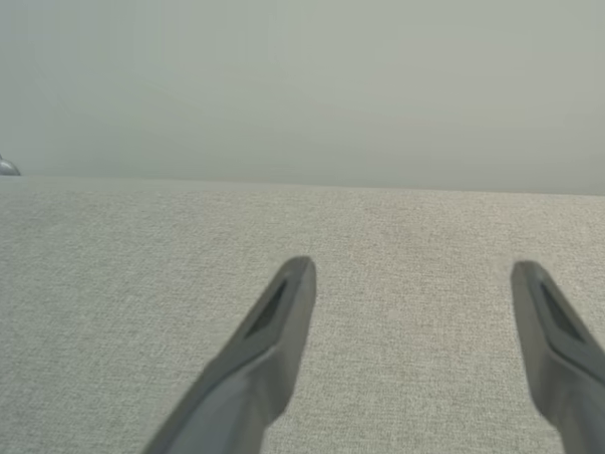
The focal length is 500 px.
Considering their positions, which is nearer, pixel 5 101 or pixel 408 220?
pixel 408 220

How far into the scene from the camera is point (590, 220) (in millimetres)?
398

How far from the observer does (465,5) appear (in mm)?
530

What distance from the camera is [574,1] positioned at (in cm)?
48.6

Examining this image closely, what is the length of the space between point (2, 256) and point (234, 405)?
0.41 meters

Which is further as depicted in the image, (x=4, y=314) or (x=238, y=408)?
(x=4, y=314)

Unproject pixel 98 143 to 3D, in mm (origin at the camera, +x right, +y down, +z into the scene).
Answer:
(-313, -131, 837)

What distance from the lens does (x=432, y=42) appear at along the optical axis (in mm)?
567

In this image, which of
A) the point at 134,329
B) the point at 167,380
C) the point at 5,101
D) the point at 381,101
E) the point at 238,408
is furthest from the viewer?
the point at 5,101

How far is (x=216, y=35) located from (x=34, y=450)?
0.53 metres

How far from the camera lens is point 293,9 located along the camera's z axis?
0.61 meters

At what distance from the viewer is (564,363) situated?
2.89 inches

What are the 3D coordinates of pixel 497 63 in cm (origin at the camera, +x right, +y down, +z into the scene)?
(23.0, -19.4, 55.3)

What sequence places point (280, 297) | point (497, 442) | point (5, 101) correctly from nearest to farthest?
point (280, 297), point (497, 442), point (5, 101)

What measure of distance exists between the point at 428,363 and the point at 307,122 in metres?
0.47

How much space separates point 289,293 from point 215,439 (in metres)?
0.03

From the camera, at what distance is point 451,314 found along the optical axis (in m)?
0.31

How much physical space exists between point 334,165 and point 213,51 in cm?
21.8

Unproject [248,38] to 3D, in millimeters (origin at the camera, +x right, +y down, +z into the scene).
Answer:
(-67, -240, 649)

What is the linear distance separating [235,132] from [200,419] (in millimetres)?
689

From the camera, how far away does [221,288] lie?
357 millimetres

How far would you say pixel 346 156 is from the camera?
2.279 ft

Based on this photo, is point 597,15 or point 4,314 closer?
point 4,314
